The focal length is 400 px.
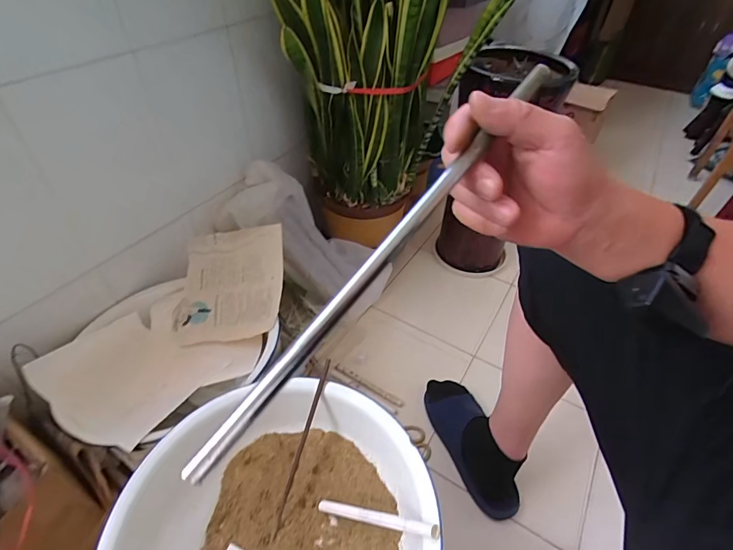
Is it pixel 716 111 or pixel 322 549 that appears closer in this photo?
pixel 322 549

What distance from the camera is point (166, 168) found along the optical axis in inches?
31.10

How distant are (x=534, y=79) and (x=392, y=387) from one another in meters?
0.739

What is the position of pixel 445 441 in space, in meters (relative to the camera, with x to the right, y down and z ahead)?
(0.159, 0.336, 0.818)

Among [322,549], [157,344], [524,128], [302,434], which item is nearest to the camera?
[524,128]

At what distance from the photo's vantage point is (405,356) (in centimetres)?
100.2

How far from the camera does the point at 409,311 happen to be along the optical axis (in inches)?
42.19

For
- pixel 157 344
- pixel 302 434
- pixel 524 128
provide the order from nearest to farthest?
1. pixel 524 128
2. pixel 302 434
3. pixel 157 344

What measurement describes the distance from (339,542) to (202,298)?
480 mm

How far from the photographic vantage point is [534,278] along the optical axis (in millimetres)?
570

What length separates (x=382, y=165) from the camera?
0.965 meters

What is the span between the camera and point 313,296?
1029 mm

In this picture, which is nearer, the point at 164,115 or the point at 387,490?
the point at 387,490

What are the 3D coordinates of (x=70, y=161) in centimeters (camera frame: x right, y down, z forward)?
(-46.7, -17.9, 63.5)

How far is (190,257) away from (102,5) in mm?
418

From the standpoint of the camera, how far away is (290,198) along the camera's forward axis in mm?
983

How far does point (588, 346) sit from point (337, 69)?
2.106ft

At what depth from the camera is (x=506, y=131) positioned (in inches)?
10.56

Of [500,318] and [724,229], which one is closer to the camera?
[724,229]

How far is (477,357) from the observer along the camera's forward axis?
1.001 metres

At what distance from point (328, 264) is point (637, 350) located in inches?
27.61

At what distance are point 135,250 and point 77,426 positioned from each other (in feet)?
1.056

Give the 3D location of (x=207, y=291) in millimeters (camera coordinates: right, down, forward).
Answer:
(-303, 32, 770)
